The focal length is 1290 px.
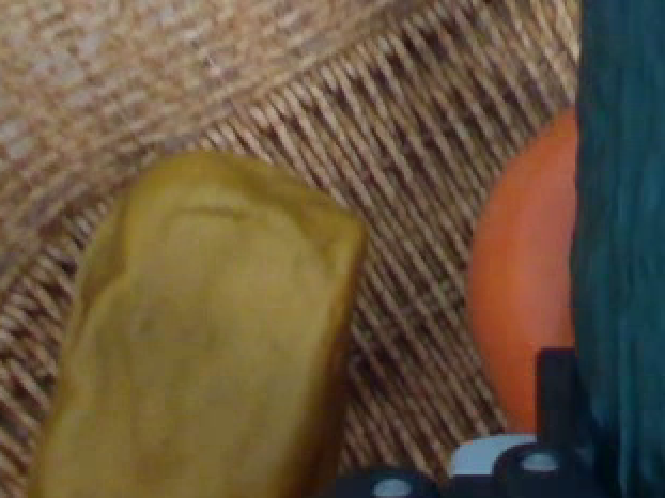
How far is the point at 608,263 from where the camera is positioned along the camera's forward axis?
6.33 inches

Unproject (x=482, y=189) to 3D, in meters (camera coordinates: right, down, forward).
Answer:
(0.034, -0.014, 0.296)

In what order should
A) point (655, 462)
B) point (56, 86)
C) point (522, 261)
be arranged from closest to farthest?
point (655, 462) → point (522, 261) → point (56, 86)

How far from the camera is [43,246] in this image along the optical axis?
29.3cm

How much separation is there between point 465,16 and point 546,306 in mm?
103

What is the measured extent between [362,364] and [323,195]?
0.158 feet

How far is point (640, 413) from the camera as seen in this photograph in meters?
0.154

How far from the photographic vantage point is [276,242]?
246 mm

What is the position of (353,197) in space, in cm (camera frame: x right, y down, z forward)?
(0.5, -1.2, 29.7)

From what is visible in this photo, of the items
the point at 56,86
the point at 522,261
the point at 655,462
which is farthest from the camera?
the point at 56,86

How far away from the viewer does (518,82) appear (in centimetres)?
30.0

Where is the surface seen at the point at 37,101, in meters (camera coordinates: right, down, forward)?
(-0.061, -0.031, 0.281)

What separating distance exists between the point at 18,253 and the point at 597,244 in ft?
0.537

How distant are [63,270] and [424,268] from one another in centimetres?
7.9

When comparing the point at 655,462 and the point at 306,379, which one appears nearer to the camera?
the point at 655,462

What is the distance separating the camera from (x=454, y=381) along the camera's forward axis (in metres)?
0.285

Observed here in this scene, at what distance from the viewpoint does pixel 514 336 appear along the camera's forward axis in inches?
9.03

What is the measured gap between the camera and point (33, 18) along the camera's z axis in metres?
0.269

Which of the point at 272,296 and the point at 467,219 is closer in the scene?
the point at 272,296

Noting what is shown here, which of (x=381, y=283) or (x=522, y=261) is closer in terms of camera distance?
(x=522, y=261)

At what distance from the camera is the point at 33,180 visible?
289 mm

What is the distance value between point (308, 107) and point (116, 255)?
0.245 feet

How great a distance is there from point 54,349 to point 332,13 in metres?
0.097
